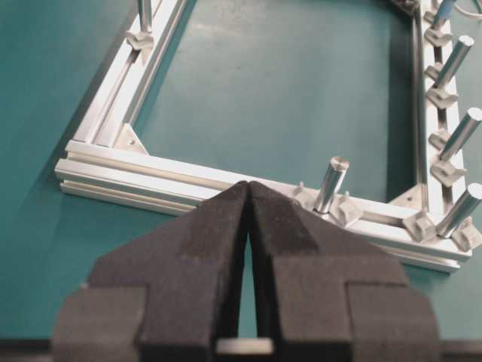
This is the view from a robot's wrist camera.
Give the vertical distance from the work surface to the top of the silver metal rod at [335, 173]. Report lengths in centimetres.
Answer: about 7.9 cm
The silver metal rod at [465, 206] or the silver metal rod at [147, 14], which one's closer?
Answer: the silver metal rod at [465, 206]
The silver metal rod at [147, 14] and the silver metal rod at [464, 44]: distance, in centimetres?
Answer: about 26.6 cm
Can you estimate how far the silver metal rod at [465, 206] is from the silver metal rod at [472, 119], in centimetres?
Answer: about 6.9 cm
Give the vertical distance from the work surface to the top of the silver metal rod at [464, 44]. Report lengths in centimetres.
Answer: about 7.8 cm
